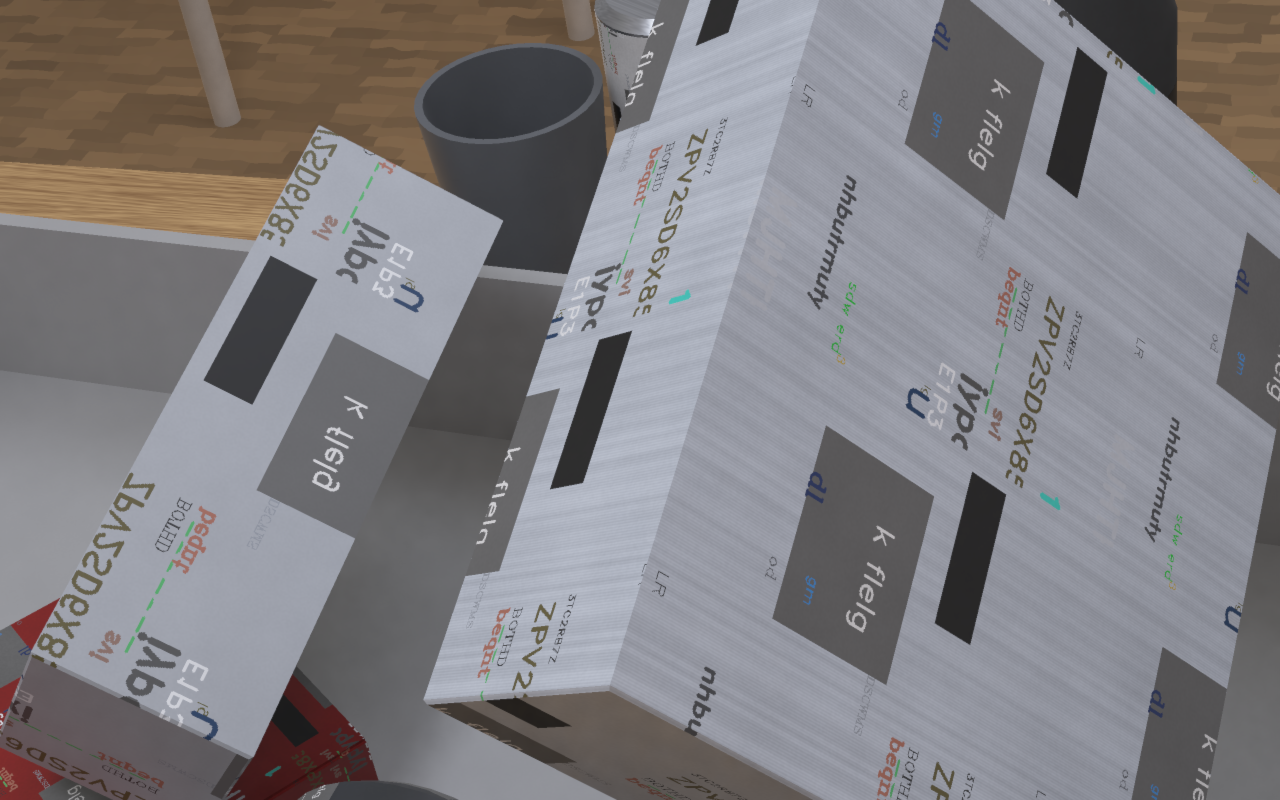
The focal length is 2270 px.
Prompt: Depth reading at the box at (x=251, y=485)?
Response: 24.5 inches, roughly.

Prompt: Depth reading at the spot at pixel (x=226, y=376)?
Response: 25.0 inches, roughly.

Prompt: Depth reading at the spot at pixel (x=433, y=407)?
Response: 31.9 inches, roughly.

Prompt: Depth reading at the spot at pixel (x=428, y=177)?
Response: 87.0 inches, roughly.

